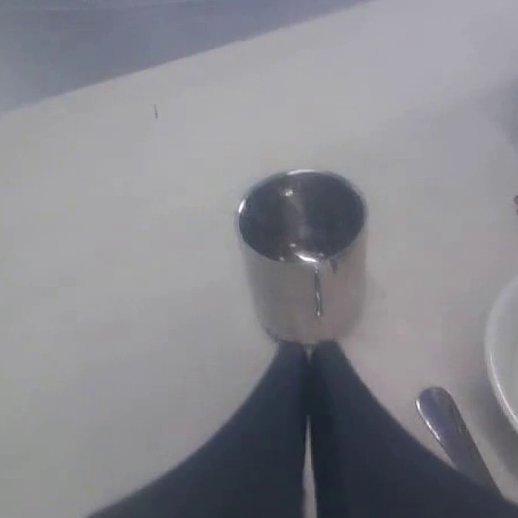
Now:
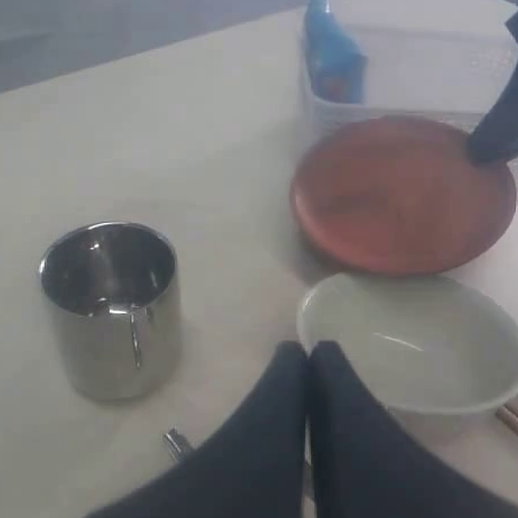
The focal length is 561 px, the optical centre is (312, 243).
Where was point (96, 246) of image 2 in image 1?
[291, 192]
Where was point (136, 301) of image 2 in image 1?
[324, 251]
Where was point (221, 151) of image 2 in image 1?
[432, 104]
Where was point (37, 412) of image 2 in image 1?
[227, 340]
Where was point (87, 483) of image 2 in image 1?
hidden
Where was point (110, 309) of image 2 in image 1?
[300, 255]
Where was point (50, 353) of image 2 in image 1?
[245, 289]
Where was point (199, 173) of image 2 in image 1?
[406, 126]
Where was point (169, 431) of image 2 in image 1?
hidden
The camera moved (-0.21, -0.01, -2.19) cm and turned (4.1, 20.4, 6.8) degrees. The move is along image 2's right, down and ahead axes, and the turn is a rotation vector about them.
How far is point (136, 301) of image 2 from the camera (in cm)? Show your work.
In image 1: (324, 251)
Lens distortion: small
Without the rotation = (324, 251) rotated by (-4.1, -20.4, -6.8) degrees = (120, 304)
Shift in x = 120 − 136 = -16 px
Pixels from centre = 120 − 312 = -192 px
Depth = (focal length × move right − pixels from centre × move ahead) / shift = (561 × (-0.21) − (-192) × (-2.19)) / (-16) = (-117.81 − 420.48) / (-16) = -538.29 / (-16) = 33.6 cm
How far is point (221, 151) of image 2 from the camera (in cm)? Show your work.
In image 1: (432, 104)
Lens distortion: small
Without the rotation = (432, 104) rotated by (-4.1, -20.4, -6.8) degrees = (215, 146)
Shift in x = 215 − 221 = -6 px, too small to triangulate
Estimated depth ≈ 51.4 cm
